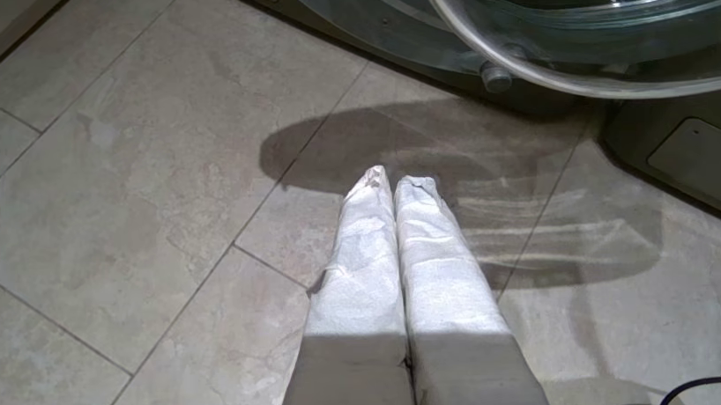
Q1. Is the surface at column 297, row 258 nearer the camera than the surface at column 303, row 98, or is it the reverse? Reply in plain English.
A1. The surface at column 297, row 258, by the look of it.

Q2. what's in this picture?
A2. A white-wrapped two-finger gripper over a beige tile floor, next to a dark front-loading machine with a round door.

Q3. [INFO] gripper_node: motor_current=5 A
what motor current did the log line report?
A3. 5 A

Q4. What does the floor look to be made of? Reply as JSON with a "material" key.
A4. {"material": "stone or ceramic tile"}

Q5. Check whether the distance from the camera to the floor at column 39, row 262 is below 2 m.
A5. Yes

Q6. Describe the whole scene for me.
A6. Two gripper fingers wrapped in white material point out over a beige tiled floor. At the top right is the lower part of a dark grey machine with a round, clear door that looks open, probably a washer or dryer. The door casts a shadow on the tiles, and a bit of black cable shows at the bottom right.

